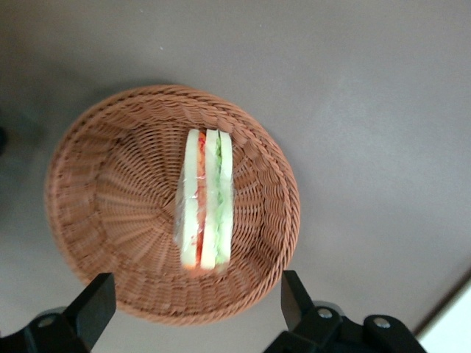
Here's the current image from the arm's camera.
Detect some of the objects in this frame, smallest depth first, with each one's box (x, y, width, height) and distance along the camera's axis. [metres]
1. wrapped sandwich: [175, 129, 58, 146]; 0.262 m
2. brown wicker basket: [46, 85, 254, 240]; 0.358 m

